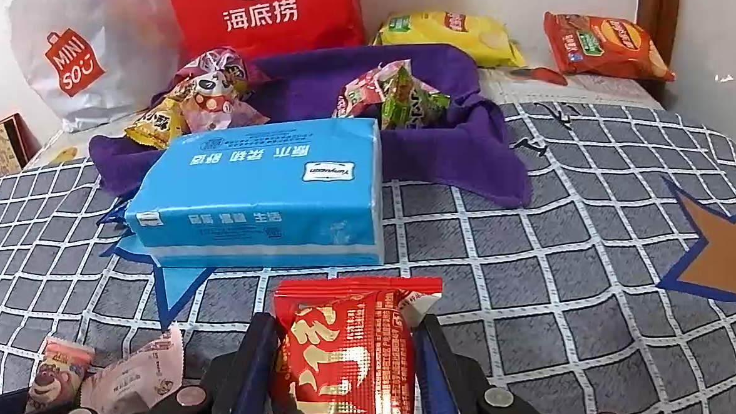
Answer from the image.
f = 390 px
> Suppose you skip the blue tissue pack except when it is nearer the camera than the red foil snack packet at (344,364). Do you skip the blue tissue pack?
yes
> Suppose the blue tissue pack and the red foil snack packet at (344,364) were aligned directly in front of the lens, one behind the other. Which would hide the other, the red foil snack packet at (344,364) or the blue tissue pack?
the red foil snack packet
